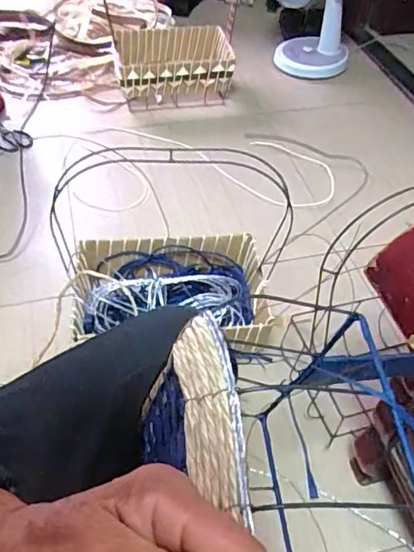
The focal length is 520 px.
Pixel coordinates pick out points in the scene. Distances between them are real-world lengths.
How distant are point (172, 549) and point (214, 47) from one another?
151.6cm

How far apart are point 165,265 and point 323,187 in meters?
0.537

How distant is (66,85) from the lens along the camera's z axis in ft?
5.277

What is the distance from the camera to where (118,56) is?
5.006 ft

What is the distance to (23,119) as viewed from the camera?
5.134 feet

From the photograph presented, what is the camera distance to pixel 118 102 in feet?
5.080

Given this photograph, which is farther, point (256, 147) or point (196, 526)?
point (256, 147)

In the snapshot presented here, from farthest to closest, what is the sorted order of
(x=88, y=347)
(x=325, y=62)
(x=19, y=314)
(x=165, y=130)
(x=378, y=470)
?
1. (x=325, y=62)
2. (x=165, y=130)
3. (x=19, y=314)
4. (x=378, y=470)
5. (x=88, y=347)

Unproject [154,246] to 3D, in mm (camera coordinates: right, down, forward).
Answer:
(-102, -57, 998)

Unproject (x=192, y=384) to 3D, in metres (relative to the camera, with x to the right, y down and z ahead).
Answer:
(-0.009, 0.069, 0.326)

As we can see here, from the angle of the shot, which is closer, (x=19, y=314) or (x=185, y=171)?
(x=19, y=314)

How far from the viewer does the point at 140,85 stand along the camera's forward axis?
147.1 cm

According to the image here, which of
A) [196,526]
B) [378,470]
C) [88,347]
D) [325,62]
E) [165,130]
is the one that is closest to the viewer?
[196,526]

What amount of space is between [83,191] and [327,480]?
2.819 ft

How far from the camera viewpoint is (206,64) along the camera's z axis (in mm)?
1486

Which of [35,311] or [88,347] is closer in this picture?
[88,347]

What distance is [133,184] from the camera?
1.313m

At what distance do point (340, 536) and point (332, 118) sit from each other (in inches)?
45.91

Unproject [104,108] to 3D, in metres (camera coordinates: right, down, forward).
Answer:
(-0.303, -0.492, 1.534)

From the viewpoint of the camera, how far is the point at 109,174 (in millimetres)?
1310

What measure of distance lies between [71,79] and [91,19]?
0.335 m

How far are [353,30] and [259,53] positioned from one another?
1.215ft

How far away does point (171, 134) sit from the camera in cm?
145.1
